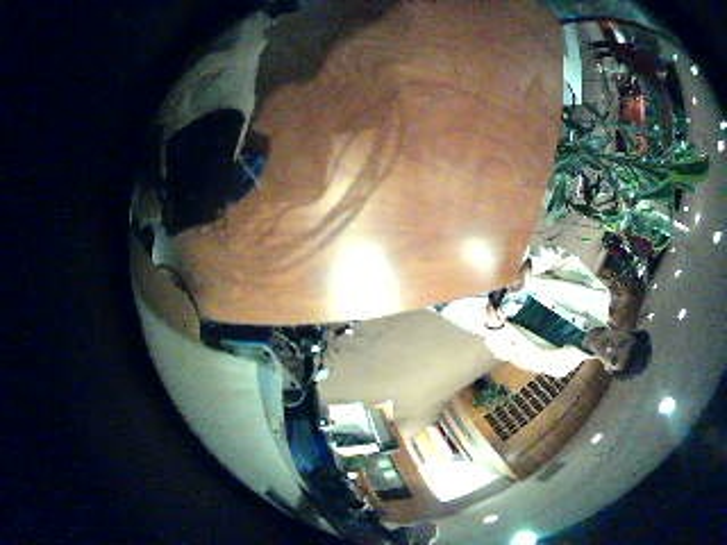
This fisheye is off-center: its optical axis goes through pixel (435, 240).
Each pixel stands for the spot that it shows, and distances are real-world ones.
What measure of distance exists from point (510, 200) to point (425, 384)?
3.004m

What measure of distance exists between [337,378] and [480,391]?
11.033 ft

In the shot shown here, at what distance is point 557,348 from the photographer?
506 mm

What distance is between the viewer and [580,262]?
2.068ft

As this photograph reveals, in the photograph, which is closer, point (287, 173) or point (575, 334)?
point (287, 173)

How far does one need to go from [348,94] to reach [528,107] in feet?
0.708

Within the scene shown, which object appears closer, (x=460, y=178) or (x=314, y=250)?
(x=314, y=250)

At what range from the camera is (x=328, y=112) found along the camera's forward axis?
0.098 meters

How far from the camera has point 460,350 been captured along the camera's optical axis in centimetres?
201.8

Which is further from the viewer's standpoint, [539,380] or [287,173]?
[539,380]

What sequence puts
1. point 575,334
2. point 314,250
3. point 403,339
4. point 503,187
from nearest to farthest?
1. point 314,250
2. point 503,187
3. point 575,334
4. point 403,339

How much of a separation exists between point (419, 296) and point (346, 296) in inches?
3.60

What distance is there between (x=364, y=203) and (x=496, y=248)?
194 mm

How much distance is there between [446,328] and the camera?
63.49 inches

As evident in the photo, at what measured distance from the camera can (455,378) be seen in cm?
251.8

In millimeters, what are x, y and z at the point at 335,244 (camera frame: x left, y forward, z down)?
(94, 144, 4)

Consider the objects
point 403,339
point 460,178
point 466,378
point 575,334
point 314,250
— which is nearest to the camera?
point 314,250

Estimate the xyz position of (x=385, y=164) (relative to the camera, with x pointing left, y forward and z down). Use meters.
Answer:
(0.044, 0.137, -0.065)

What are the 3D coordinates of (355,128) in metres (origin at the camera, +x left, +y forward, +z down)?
(0.065, 0.114, -0.090)

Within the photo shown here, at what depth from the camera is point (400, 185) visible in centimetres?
15.1

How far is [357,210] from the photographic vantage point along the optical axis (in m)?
0.143

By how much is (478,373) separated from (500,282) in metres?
3.948

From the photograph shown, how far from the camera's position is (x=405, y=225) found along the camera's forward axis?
0.170m
